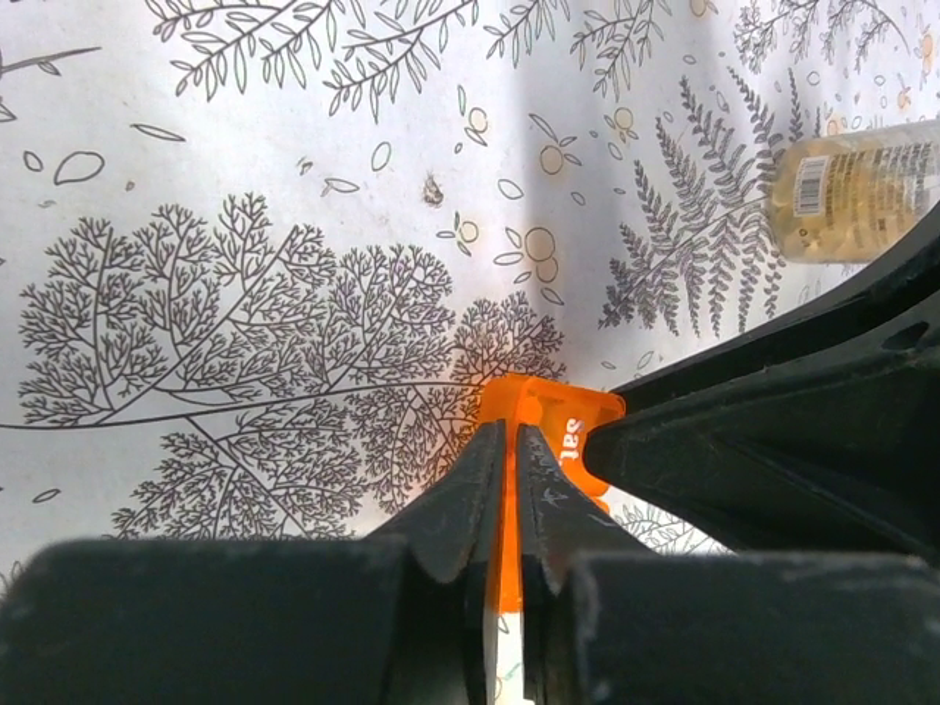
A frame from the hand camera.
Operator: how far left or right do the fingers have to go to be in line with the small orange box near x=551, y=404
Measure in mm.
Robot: Estimate: 11 mm right.
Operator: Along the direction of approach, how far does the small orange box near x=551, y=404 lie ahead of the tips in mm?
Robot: Approx. 13 mm.
